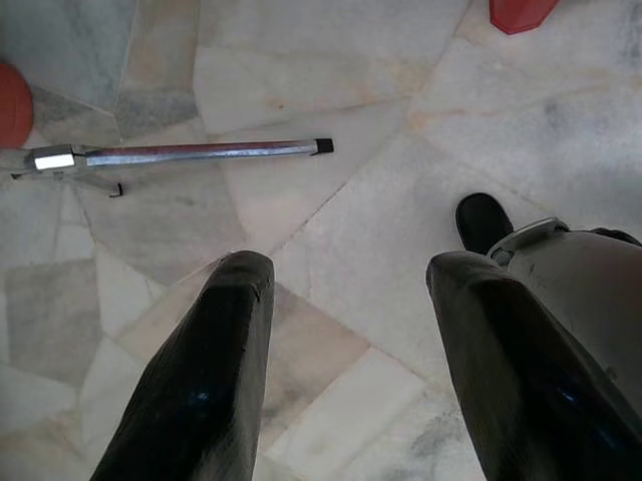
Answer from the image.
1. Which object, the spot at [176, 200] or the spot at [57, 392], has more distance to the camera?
The spot at [57, 392] sits farther back.
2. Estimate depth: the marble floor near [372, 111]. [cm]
I'd say 62.1 centimetres.
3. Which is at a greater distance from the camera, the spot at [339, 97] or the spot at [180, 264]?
The spot at [180, 264].
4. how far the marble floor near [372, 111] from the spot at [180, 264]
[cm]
roughly 42.3 centimetres
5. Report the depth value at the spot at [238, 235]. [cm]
Looks like 69.3 centimetres.
